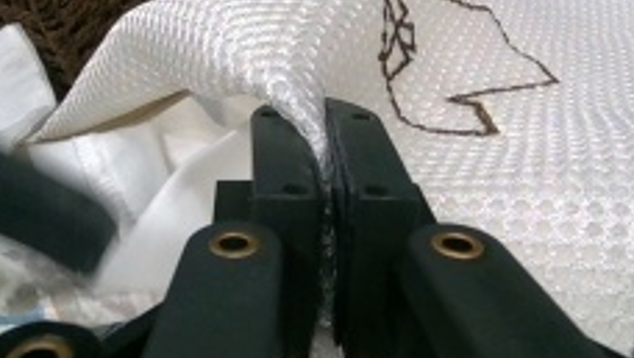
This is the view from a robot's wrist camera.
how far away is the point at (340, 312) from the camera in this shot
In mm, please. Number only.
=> 84
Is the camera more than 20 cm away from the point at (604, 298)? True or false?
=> false
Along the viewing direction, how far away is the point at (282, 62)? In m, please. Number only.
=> 0.115
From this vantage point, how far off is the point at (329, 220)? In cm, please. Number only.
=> 9.0
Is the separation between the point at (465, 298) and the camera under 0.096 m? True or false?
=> true
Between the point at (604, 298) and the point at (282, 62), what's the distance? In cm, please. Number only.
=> 7.7
